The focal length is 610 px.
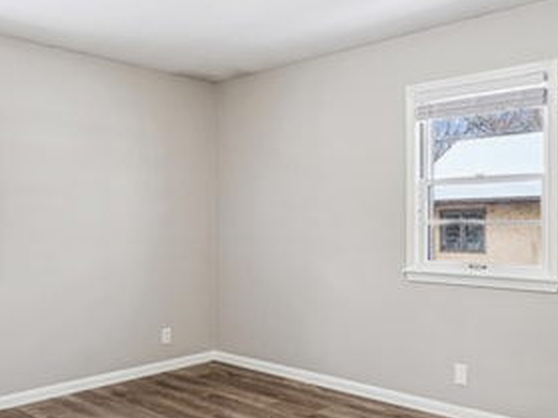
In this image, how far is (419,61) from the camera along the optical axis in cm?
416

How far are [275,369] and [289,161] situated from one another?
1734mm

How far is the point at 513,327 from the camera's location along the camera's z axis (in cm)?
363

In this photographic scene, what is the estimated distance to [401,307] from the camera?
4.21 meters

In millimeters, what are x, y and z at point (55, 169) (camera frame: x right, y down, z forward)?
(-1646, -288, 4509)

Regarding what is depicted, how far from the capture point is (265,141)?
17.0 ft

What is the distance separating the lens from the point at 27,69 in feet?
14.4

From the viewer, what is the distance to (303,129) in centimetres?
489

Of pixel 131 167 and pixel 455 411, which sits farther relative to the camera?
pixel 131 167

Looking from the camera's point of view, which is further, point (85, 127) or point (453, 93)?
point (85, 127)

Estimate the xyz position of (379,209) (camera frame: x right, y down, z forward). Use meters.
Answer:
(0.72, 0.01, 4.38)

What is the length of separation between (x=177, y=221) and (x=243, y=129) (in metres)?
0.99

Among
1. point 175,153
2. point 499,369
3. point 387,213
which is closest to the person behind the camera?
point 499,369

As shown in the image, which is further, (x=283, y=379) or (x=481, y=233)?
(x=283, y=379)

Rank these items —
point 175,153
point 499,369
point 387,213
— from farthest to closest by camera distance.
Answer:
point 175,153, point 387,213, point 499,369

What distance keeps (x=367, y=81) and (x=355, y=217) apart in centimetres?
100

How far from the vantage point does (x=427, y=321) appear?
13.3ft

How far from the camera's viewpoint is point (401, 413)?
4.00 m

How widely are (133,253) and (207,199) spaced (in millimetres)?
918

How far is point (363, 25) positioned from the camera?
4.06 meters

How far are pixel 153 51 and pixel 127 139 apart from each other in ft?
2.50

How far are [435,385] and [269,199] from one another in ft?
6.70

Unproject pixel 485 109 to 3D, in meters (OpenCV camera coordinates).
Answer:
(1.31, -0.63, 3.87)
